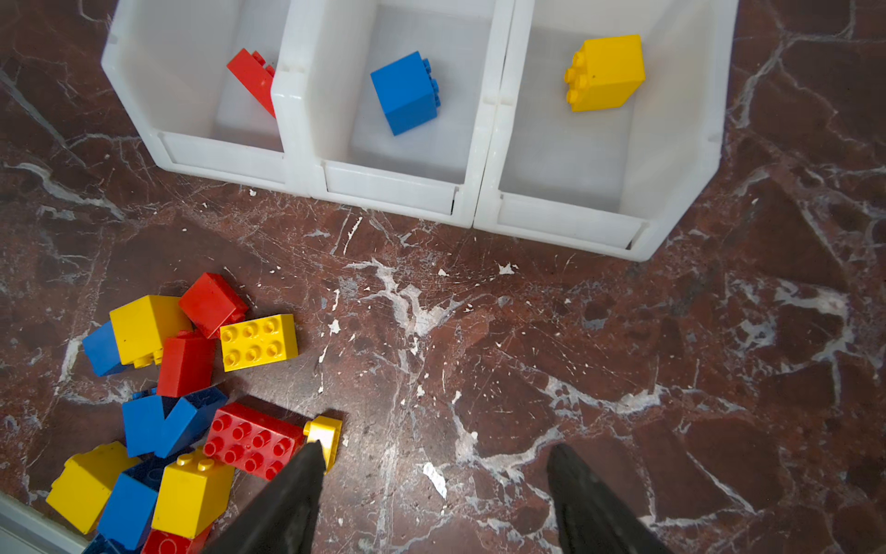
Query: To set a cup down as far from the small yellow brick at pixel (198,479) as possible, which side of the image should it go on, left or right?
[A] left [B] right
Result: B
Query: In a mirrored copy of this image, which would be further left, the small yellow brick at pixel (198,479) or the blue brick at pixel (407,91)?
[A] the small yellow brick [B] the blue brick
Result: B
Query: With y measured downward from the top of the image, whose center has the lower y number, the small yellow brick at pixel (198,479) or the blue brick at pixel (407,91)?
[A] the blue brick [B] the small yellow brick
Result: A
